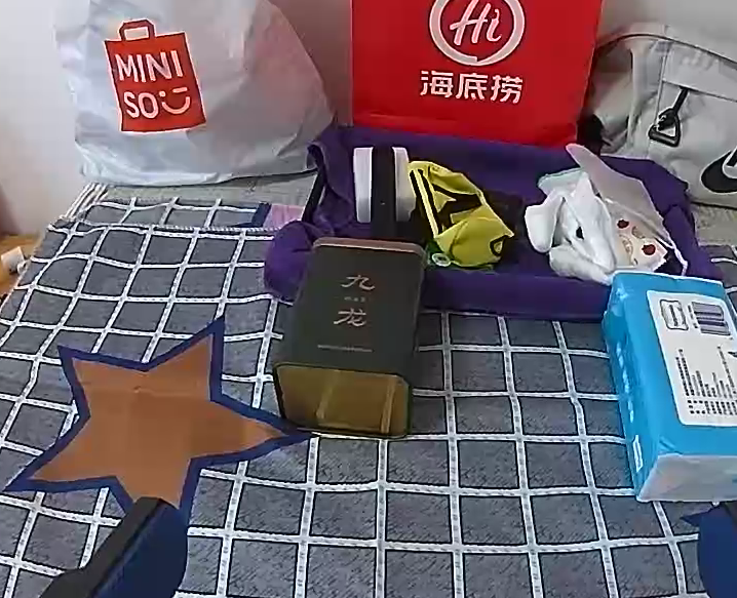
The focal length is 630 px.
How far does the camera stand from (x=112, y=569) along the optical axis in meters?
0.08

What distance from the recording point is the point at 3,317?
456 mm

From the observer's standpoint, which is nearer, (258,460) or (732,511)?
(732,511)

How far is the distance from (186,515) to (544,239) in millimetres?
338

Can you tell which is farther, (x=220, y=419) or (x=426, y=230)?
(x=426, y=230)

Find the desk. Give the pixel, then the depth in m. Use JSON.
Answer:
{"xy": [505, 539], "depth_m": 0.334}

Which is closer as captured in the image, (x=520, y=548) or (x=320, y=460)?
(x=520, y=548)

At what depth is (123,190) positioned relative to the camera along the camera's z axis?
0.59 metres

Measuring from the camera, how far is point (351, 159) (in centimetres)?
58.0

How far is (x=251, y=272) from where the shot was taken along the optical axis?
1.645ft

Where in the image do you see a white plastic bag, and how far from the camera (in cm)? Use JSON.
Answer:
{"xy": [164, 26], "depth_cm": 45.7}

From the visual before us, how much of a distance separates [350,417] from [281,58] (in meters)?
0.33

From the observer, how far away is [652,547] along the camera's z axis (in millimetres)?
320

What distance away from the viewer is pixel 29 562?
30.9cm

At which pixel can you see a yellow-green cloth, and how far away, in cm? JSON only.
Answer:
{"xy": [459, 226], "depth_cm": 47.9}

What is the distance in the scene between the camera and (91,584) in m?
0.08

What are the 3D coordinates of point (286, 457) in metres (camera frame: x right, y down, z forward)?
(-0.051, 0.097, 0.377)

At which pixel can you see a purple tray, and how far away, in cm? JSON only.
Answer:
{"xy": [505, 287], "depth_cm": 45.2}

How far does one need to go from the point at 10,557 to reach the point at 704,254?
0.56 metres

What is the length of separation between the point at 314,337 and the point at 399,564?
138 mm

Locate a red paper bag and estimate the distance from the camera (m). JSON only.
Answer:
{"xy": [479, 15], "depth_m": 0.522}

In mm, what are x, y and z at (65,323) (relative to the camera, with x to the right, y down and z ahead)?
(-241, 17, 459)

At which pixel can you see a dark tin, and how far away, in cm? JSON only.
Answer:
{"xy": [349, 339], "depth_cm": 36.5}
